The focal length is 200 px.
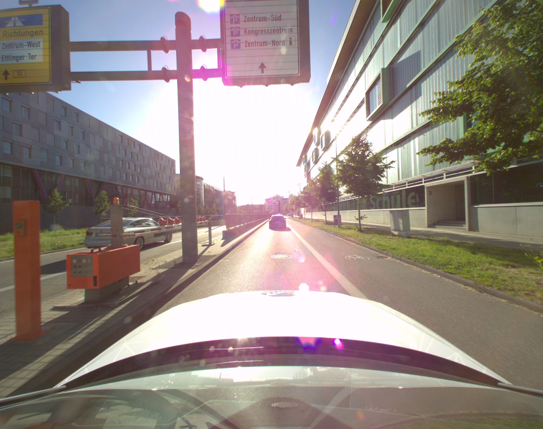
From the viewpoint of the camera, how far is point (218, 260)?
6.82 metres

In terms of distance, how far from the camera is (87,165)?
166ft

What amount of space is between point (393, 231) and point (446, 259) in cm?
607

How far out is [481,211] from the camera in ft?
35.0

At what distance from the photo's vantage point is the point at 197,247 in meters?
6.39

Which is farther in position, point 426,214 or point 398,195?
point 398,195

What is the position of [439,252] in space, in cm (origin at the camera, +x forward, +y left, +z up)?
(629, -508, -120)

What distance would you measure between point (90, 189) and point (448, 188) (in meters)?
69.7

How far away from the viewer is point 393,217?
11270mm

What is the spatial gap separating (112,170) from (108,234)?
7060 centimetres

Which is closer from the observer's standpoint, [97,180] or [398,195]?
[398,195]

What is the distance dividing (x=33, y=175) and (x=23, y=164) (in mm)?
2712

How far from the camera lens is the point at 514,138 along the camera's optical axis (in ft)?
14.8

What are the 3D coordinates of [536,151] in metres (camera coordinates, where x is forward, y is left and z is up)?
(4.56, -5.87, 1.36)

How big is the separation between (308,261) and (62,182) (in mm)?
62896

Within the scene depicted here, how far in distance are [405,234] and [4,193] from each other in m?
61.9

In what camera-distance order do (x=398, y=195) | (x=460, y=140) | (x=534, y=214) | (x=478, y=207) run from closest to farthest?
(x=460, y=140)
(x=534, y=214)
(x=478, y=207)
(x=398, y=195)

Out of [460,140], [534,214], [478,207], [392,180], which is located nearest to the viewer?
[460,140]

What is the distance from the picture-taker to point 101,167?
54.7m

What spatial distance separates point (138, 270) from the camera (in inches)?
161

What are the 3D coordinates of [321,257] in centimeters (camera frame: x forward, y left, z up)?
(699, -160, -151)

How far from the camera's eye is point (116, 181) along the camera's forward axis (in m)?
59.5
